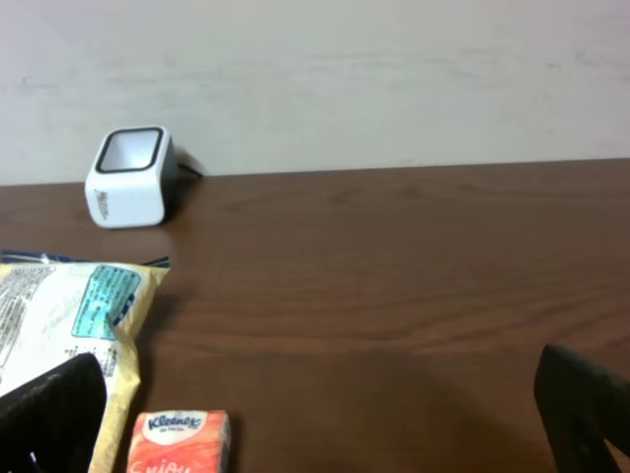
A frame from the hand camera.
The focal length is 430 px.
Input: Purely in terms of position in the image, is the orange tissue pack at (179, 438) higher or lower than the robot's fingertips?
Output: In the image, the orange tissue pack at (179, 438) appears lower than the robot's fingertips.
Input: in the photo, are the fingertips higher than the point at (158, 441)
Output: Yes.
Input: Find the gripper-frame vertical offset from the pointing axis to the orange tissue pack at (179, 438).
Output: It's 12.3 cm down.
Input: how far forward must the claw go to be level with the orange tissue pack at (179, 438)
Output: Looks like 8.9 cm.
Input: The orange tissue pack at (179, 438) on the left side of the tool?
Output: yes
